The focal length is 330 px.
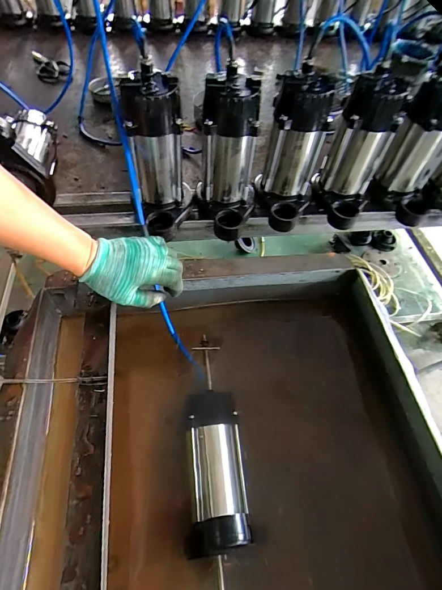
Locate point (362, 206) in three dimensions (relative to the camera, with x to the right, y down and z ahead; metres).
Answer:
(0.294, -0.184, 0.688)

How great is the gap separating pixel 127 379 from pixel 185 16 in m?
1.33

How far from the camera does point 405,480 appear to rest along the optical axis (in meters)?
0.67

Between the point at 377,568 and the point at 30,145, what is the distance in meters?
1.03

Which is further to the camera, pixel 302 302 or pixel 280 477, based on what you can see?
pixel 280 477

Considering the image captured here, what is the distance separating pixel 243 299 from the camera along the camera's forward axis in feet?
2.16

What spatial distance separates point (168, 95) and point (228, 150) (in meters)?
0.12

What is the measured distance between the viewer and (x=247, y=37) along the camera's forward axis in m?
1.31

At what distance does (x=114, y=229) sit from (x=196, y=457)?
434mm

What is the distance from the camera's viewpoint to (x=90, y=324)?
510 mm

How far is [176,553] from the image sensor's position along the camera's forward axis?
0.50 metres

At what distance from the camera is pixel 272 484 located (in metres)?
0.75

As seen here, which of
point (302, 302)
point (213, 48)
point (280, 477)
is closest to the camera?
point (302, 302)

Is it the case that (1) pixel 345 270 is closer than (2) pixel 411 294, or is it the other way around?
(1) pixel 345 270

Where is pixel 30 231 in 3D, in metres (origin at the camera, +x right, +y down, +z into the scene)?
(-0.217, -0.073, 0.377)

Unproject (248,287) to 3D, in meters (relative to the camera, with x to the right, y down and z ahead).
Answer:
(0.052, -0.014, 0.623)

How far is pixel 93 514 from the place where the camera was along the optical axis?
374mm

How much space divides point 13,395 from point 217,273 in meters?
0.35

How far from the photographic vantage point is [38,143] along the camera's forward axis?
0.64m

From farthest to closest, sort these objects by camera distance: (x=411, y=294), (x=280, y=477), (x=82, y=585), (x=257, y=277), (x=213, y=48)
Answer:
(x=411, y=294), (x=213, y=48), (x=280, y=477), (x=257, y=277), (x=82, y=585)

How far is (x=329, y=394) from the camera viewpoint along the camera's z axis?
0.75 metres

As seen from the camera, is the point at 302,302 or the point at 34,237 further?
the point at 302,302

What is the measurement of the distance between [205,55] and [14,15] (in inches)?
24.95
